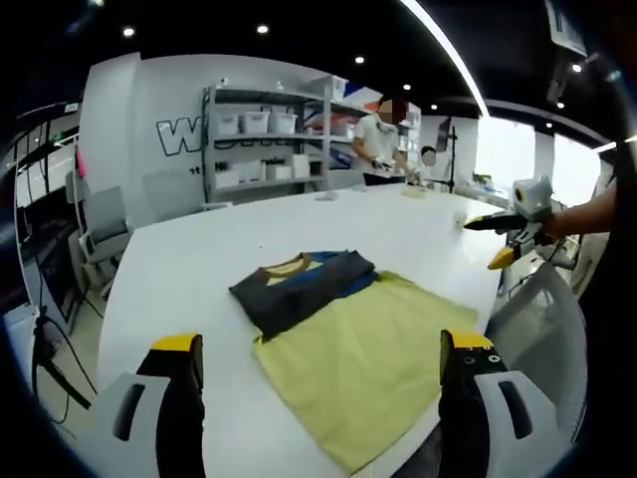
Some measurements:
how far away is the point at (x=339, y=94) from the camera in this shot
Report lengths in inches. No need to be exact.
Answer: about 102 inches
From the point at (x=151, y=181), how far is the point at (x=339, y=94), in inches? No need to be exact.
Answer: about 108 inches
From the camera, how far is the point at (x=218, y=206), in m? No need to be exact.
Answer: about 1.42 metres
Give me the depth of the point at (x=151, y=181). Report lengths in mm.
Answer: about 1047 millimetres
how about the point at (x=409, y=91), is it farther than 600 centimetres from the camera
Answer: no
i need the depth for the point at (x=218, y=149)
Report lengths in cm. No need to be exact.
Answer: about 231 centimetres
